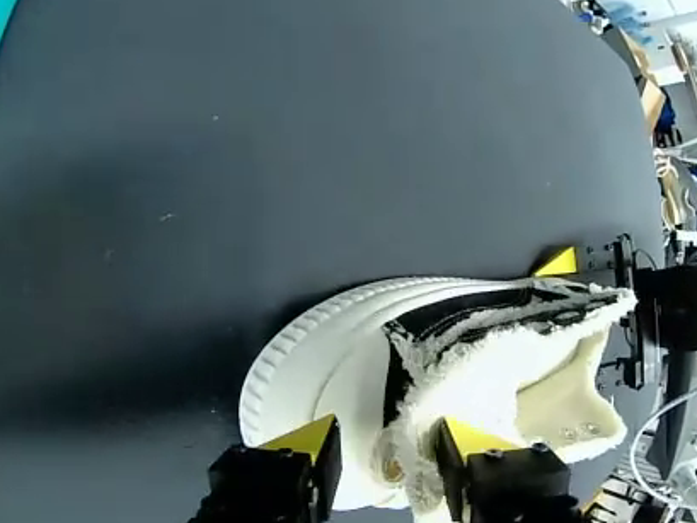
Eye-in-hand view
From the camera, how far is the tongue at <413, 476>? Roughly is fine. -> Around 10cm.
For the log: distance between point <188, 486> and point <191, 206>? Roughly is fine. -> Around 13cm.
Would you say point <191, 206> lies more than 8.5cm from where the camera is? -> Yes.
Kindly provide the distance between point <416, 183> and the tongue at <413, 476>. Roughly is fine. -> Around 15cm.
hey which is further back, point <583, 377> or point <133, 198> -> Point <583, 377>.
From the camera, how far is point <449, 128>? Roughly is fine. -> Around 22cm.
